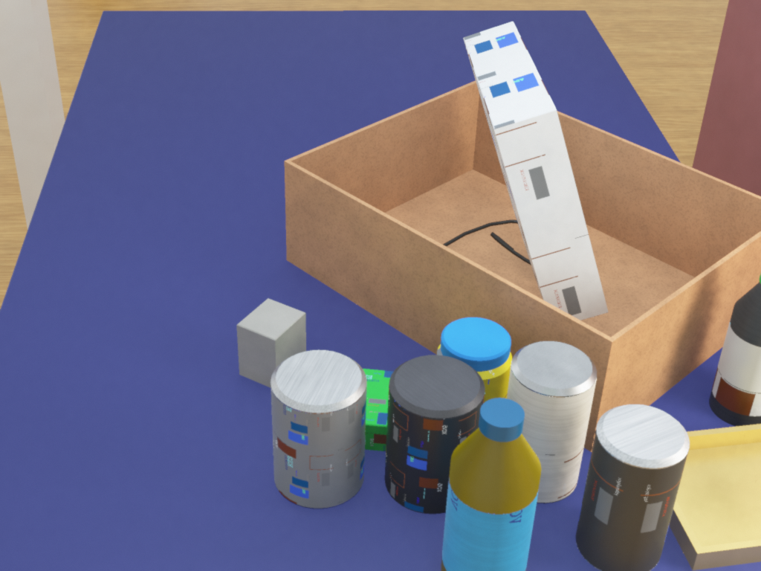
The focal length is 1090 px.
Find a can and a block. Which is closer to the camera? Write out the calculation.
Can: at (631, 488), depth ≈ 77.1 cm
Block: at (269, 339), depth ≈ 96.2 cm
Depths: 77.1 < 96.2
Answer: can
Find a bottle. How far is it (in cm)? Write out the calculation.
Pixel: (491, 494)
Endpoints: (449, 482), (538, 490)
Size in the image = √((538 − 449)² + (490 − 482)²) = 89 px
Physical size ≈ 6.1 cm
Distance from the camera = focal length × physical size / size in the image = 1090 × 6.1 / 89 = 74.7 cm
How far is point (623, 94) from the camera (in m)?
1.534
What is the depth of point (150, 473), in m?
0.902
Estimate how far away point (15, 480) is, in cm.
89.1
